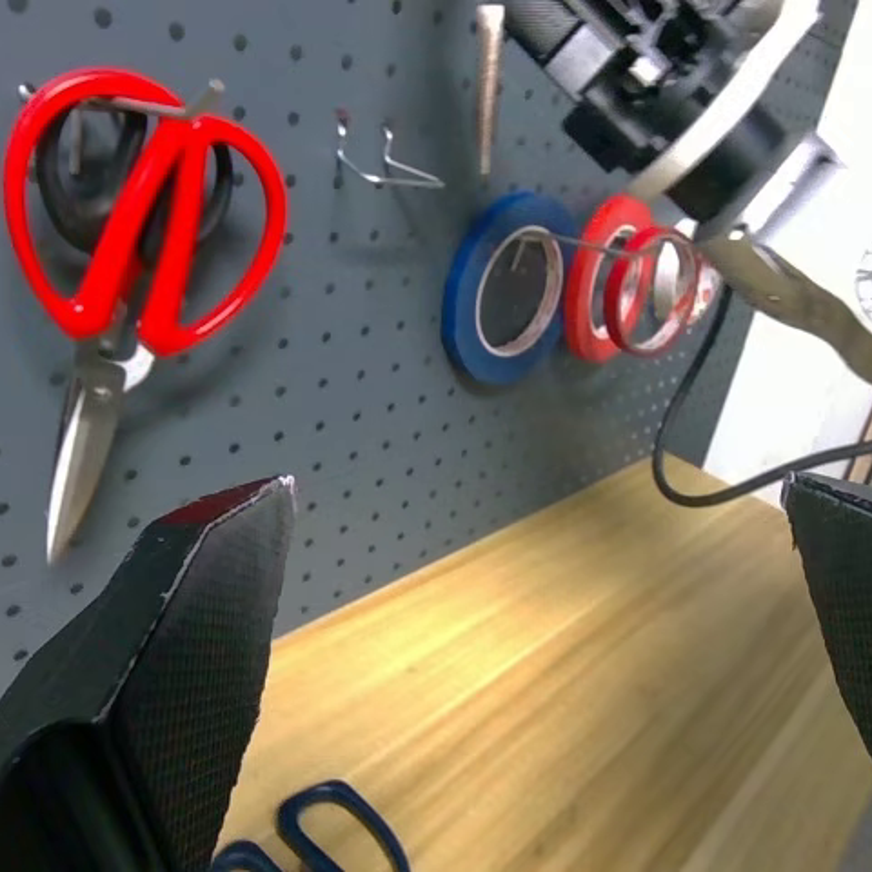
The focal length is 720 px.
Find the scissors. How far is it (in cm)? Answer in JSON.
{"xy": [122, 235], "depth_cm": 22.0}
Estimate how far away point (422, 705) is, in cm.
39.6
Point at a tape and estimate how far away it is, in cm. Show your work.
Pixel: (515, 218)
Edges: (492, 384), (519, 193)
Apparent size = √((519 − 492)² + (384 − 193)²) = 193 px
True size ≈ 11.2 cm
Depth = focal length × true size ÷ apparent size = 720 × 11.2 ÷ 193 = 41.8 cm
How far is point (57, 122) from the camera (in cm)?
20.0
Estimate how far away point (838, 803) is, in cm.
39.1
